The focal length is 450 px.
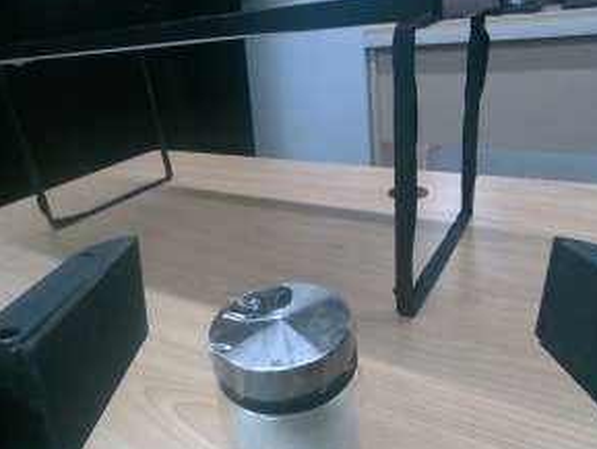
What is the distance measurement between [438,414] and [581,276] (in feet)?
0.846

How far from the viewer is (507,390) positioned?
318mm

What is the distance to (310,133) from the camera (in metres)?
2.204

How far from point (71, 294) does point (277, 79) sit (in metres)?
2.227

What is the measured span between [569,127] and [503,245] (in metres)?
1.409

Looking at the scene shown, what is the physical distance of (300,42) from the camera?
6.696 feet

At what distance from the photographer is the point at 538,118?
1.681 m

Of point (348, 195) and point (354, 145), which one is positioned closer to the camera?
point (348, 195)

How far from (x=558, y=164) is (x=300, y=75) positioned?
1169mm

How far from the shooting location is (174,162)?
0.989m

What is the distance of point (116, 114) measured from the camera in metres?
1.449

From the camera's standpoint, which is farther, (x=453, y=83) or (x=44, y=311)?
(x=453, y=83)

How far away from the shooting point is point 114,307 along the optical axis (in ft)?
0.272

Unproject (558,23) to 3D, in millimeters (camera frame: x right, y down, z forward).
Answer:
(882, -679, 1507)

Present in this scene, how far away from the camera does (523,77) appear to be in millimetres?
1648

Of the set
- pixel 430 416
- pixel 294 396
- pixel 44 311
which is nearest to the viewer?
pixel 44 311

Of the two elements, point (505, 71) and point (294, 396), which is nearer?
point (294, 396)

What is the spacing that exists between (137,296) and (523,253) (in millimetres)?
491

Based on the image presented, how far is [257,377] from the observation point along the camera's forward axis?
5.68 inches

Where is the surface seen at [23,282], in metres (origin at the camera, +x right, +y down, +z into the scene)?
(-0.321, 0.068, 0.524)

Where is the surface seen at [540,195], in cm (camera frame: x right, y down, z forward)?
(34.5, -4.1, 63.6)

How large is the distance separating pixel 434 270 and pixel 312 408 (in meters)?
0.344

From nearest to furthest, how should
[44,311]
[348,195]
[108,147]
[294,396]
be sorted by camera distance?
[44,311], [294,396], [348,195], [108,147]
